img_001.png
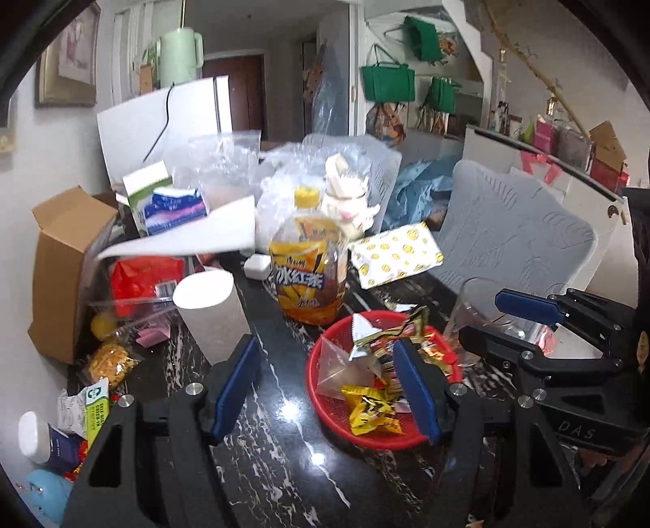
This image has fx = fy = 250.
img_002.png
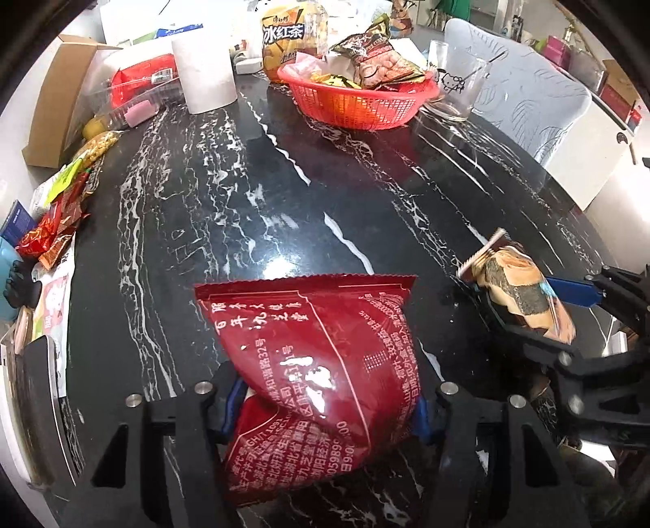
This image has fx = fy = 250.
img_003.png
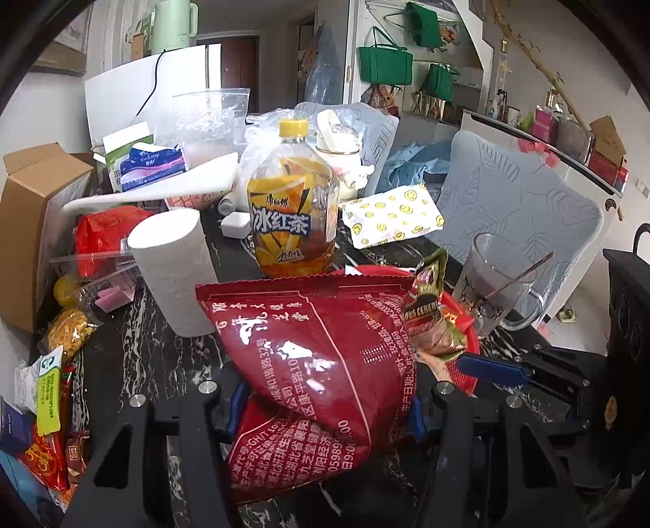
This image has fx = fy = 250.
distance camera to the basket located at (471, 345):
0.197 m
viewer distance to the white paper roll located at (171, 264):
0.186 m
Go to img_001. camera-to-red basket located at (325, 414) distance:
0.217 m
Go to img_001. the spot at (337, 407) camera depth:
0.243 m
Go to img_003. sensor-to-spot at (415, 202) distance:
0.403 m
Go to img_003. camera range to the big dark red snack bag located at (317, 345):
0.074 m
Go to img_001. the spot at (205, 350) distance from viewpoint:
0.286 m
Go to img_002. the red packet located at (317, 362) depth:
0.069 m
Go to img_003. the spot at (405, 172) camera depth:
1.471 m
